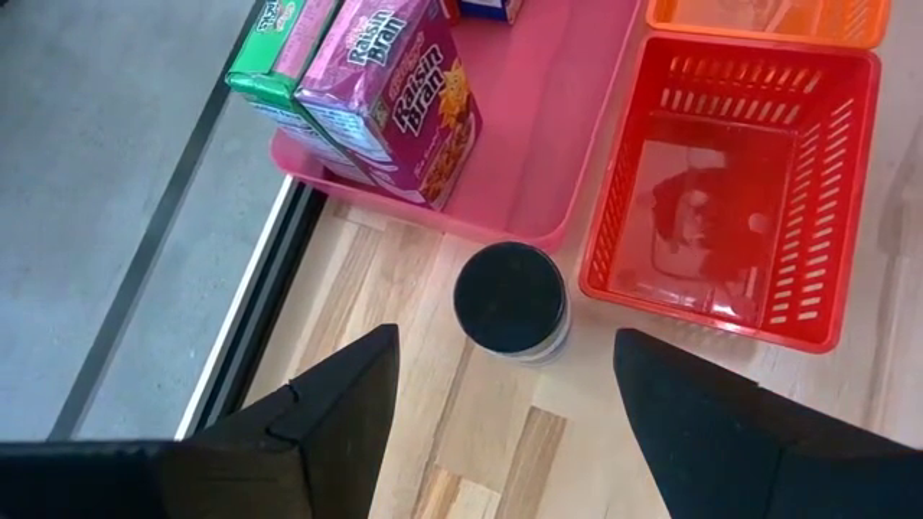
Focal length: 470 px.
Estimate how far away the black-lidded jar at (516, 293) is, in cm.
18.3
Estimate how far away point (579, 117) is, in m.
0.31
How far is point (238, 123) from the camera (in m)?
1.43
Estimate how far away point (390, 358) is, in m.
0.10
